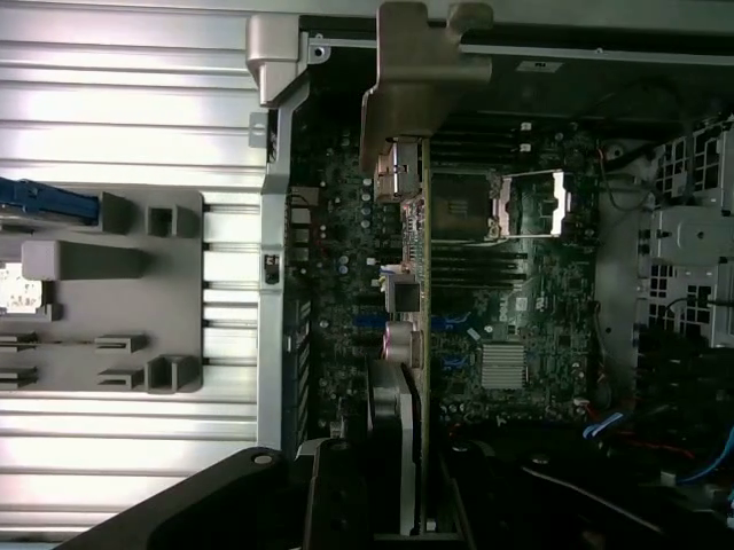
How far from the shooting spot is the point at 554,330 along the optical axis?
0.455m

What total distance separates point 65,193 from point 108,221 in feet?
0.184

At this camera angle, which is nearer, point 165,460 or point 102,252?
point 102,252

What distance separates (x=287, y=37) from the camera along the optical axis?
294 millimetres

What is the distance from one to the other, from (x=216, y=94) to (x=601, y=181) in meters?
0.402

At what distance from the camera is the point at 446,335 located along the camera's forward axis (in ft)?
1.485

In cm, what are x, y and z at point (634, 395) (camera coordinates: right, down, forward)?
(27.5, 11.8, 45.7)

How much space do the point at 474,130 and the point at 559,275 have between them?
0.554 ft

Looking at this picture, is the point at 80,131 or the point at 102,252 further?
the point at 80,131

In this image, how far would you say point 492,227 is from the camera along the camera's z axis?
445mm

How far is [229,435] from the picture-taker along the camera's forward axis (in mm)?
470

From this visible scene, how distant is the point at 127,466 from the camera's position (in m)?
0.468

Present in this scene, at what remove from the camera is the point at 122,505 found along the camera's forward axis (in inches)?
18.44

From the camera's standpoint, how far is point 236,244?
465mm

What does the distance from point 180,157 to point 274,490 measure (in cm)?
43.7

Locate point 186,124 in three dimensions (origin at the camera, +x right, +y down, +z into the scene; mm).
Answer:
(-184, -160, 459)

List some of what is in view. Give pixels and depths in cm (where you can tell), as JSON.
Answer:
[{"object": "gpu", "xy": [415, 288]}, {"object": "motherboard", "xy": [505, 298], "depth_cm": 45.3}]

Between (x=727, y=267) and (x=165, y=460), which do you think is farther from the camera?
(x=165, y=460)
